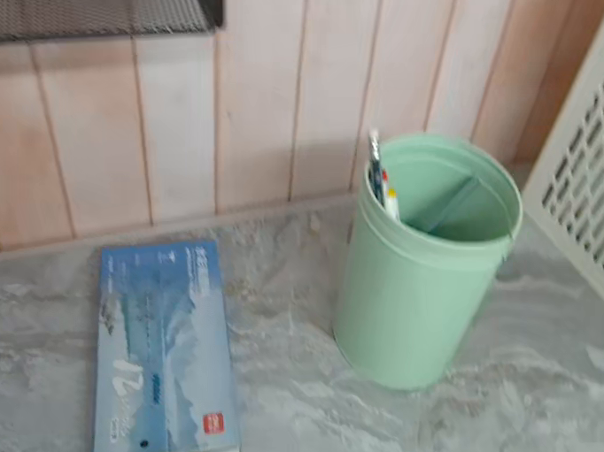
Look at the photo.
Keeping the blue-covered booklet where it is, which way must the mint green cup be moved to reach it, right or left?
Left.
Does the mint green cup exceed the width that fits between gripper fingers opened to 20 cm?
No.
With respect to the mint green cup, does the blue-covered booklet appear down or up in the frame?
Down.
